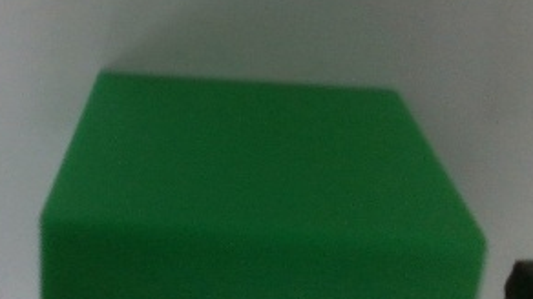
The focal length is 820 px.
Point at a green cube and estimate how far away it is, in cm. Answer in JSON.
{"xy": [265, 247], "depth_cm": 9.2}
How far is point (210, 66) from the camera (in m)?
0.134
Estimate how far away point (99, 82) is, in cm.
13.3
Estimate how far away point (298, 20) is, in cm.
13.2
